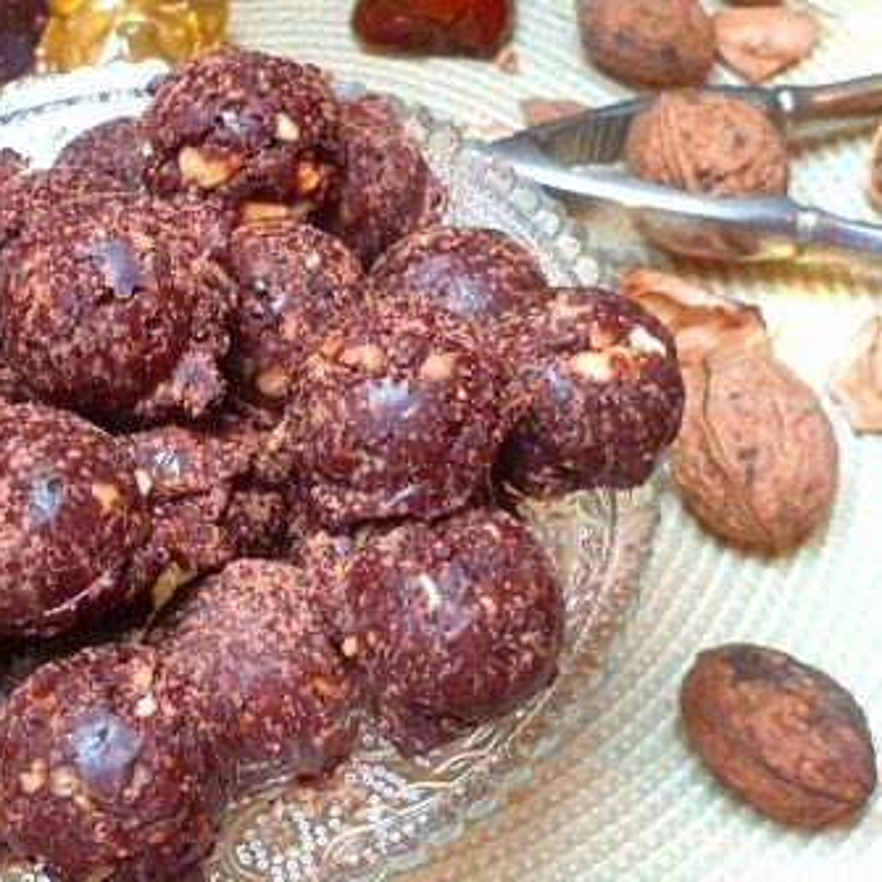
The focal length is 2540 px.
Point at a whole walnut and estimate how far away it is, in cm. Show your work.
Location: (754, 451)
Opposite edges: (725, 348), (783, 551)
Size in the image = sqrt((783 - 725)^2 + (551 - 348)^2) = 211 px
Real size ≈ 4.1 cm
Distance from the camera = focal length * real size / size in the image = 2540 * 4.1 / 211 = 49.4 cm
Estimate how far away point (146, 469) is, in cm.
39.1
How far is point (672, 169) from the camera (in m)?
0.524
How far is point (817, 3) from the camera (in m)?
0.570
